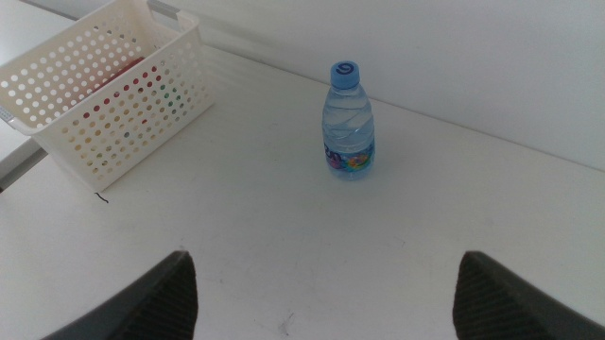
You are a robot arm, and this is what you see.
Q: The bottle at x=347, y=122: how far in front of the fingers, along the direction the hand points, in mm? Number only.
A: 375
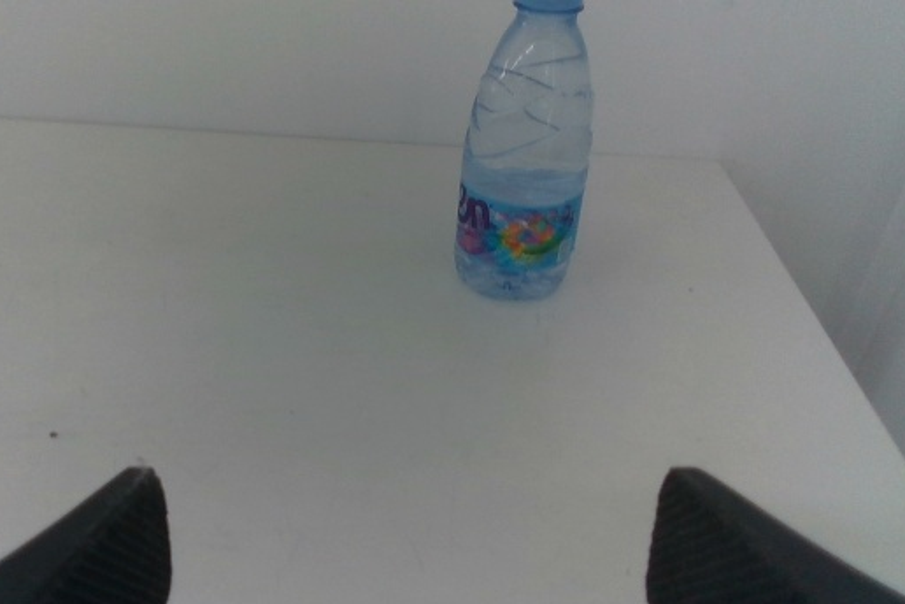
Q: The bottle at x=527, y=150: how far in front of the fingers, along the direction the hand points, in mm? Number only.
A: 294
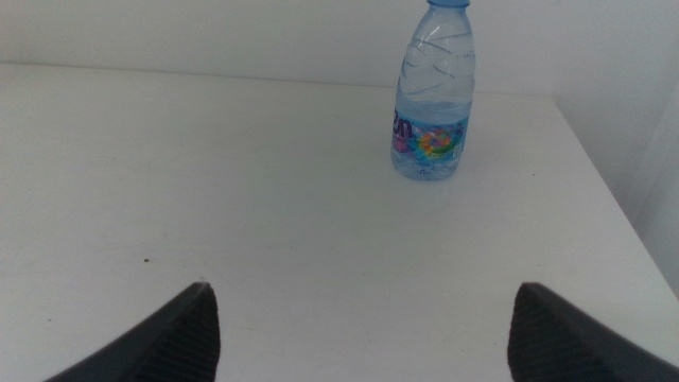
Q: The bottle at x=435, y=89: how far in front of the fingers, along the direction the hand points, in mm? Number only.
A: 294
